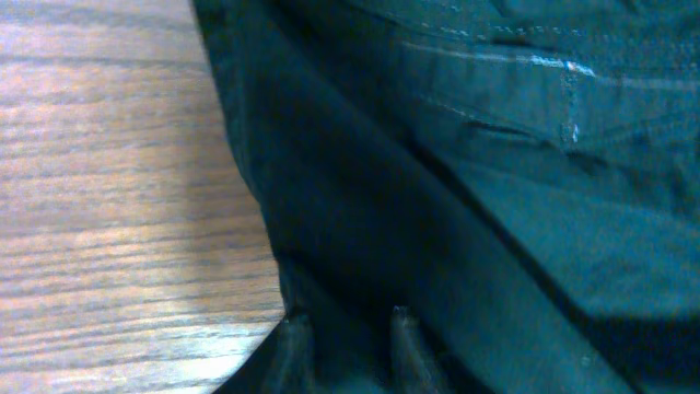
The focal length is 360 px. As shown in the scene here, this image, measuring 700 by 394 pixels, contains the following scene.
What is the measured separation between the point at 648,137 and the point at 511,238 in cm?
6.9

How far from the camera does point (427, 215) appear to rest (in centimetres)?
12.9

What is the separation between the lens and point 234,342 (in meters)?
0.124

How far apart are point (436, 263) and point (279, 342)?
0.243ft

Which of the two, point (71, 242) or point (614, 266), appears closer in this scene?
point (71, 242)

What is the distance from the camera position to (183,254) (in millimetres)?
122

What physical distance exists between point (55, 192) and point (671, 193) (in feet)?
0.744

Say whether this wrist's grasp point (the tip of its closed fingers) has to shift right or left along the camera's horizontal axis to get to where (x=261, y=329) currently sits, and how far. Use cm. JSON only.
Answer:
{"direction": "left", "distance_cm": 3.1}

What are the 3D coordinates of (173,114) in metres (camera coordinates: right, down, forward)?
(-0.062, -0.029, 0.121)

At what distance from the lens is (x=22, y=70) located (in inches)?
4.55

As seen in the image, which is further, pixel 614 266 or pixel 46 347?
pixel 614 266

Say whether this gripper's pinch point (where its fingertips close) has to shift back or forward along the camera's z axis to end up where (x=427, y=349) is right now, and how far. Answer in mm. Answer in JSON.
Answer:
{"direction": "back", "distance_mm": 25}

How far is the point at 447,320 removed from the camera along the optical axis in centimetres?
13.1

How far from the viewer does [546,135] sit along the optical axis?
13.2 cm

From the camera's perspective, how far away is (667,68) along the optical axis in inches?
5.43

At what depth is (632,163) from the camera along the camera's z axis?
13.8 centimetres

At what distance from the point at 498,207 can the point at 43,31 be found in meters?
0.167

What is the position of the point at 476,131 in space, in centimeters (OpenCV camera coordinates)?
(4.5, -2.4, 12.9)

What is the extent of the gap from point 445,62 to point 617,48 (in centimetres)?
7.0

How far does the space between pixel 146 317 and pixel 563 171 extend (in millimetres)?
160

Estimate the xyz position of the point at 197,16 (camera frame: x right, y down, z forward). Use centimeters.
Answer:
(-5.4, -6.2, 12.1)

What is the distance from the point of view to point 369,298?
0.127 metres

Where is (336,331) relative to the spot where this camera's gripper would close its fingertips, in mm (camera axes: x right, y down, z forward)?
(-5, 12, 27)

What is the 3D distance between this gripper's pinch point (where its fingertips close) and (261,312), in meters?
0.044
